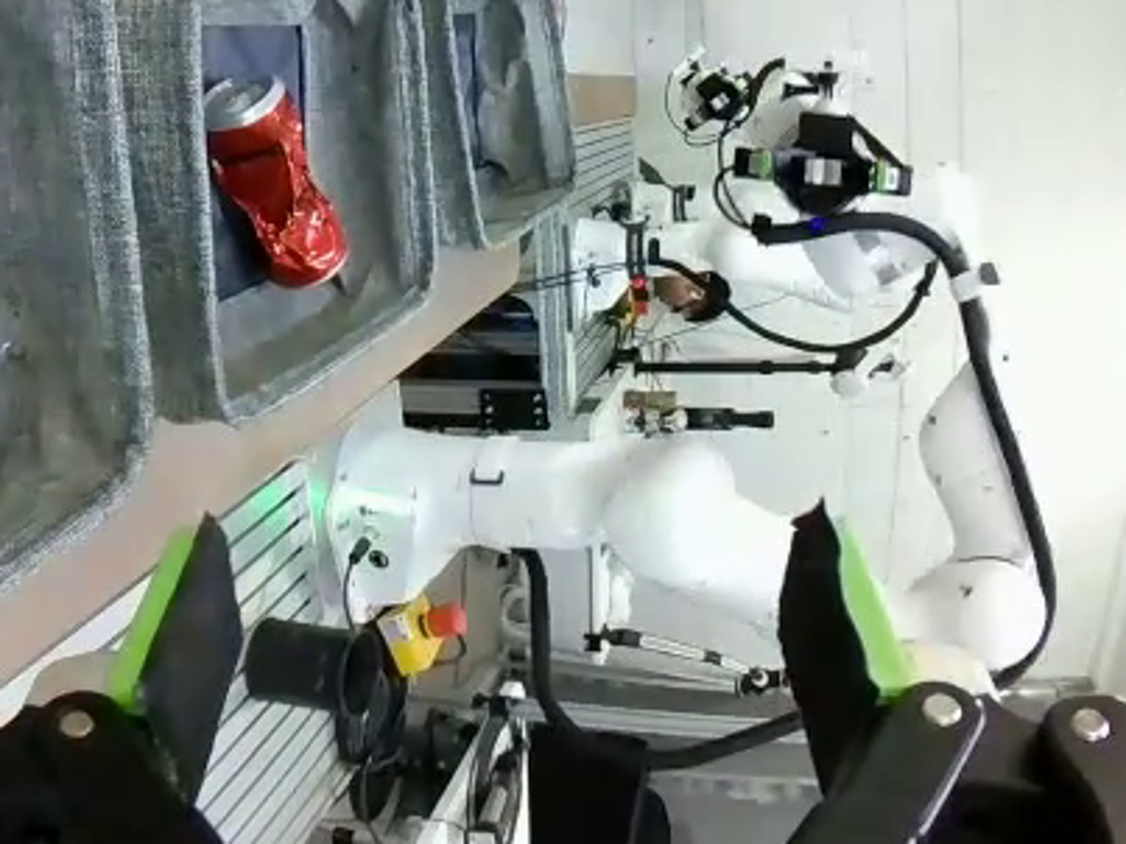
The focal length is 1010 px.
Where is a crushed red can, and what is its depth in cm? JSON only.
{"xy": [261, 166], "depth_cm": 54.4}
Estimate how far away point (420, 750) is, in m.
1.156
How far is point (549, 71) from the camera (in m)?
0.983
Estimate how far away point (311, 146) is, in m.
0.660
